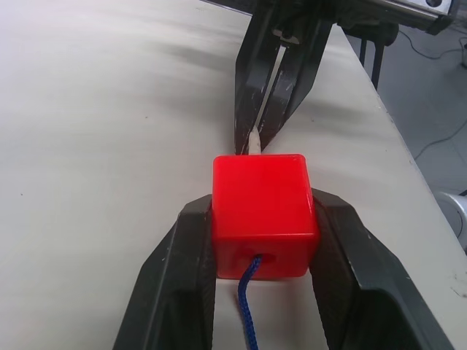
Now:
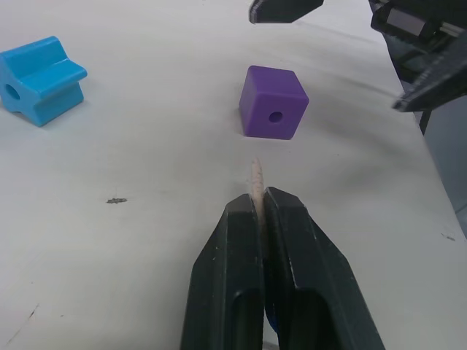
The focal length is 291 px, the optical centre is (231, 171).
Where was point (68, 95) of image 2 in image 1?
out of view
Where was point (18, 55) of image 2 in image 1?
out of view
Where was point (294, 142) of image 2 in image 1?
hidden
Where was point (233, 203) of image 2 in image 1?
on the gripper
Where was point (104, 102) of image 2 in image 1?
out of view
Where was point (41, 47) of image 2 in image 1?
out of view
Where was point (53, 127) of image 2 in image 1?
out of view
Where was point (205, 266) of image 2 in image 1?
on the gripper
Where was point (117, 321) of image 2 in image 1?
out of view
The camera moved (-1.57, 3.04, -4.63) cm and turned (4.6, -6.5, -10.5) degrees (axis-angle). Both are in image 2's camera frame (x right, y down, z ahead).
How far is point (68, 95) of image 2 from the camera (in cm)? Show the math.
Match in image 1: out of view, so can't triangulate
Estimated depth ≈ 14.8 cm
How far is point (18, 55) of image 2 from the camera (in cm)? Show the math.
Match in image 1: out of view, so can't triangulate
Estimated depth ≈ 12.7 cm
